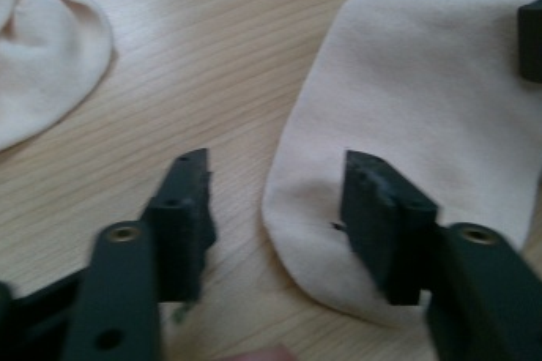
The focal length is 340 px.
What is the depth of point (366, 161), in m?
0.088
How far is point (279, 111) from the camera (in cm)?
13.9
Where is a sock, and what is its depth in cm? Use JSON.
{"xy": [418, 96], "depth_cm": 11.6}
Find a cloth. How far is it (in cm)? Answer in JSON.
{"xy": [11, 40], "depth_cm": 13.4}
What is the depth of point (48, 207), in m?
0.111
